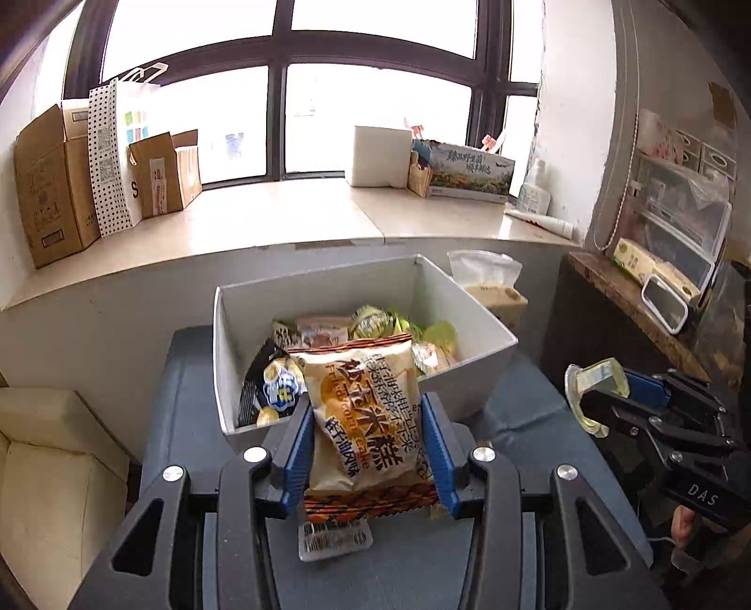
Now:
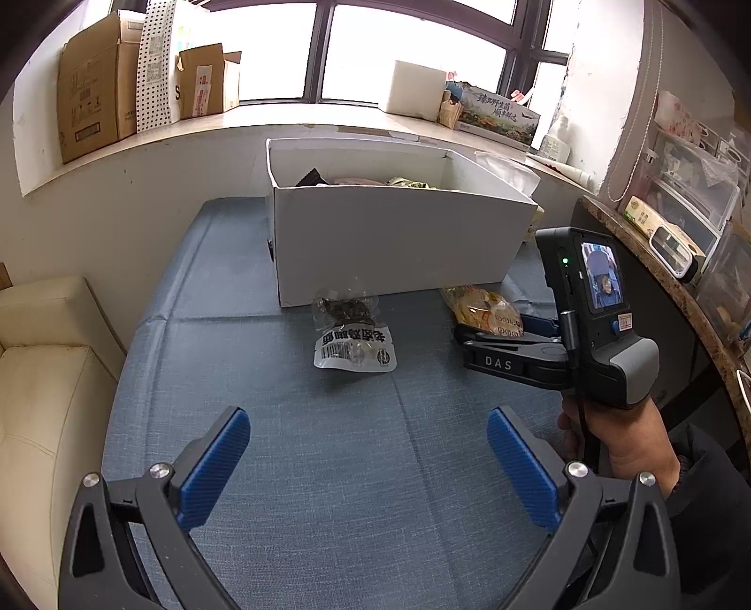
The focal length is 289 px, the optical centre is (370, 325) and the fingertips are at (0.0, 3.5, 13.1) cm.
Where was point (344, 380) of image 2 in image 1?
[328, 561]
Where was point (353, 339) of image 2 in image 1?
[331, 530]
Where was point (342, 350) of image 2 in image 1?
[322, 541]
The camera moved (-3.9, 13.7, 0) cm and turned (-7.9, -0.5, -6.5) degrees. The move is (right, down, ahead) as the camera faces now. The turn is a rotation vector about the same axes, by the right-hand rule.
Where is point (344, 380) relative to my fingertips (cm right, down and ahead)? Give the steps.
In image 1: (328, 561)
Lens distortion: too large to triangulate
Depth ≈ 22.6 cm
Right of the camera = (x - centre x) * depth / focal length = (344 - 370) * 22.6 / 289 = -2.0 cm
Down from the camera = (y - centre y) * depth / focal length = (380 - 325) * 22.6 / 289 = 4.3 cm
Offset = (right, down, depth) - fingertips = (-2.0, 4.3, 22.6) - (0.0, 3.5, 13.1) = (-2.0, 0.8, 9.5) cm
Is that point where the fingertips would close? no
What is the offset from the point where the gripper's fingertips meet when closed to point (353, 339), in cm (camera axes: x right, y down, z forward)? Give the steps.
In image 1: (331, 530)
Lens distortion: too large to triangulate
Depth ≈ 23.6 cm
Right of the camera = (x - centre x) * depth / focal length = (353 - 370) * 23.6 / 289 = -1.4 cm
Down from the camera = (y - centre y) * depth / focal length = (339 - 325) * 23.6 / 289 = 1.1 cm
Offset = (right, down, depth) - fingertips = (-1.4, 1.1, 23.6) - (0.0, 3.5, 13.1) = (-1.4, -2.4, 10.5) cm
Is that point where the fingertips would close? no
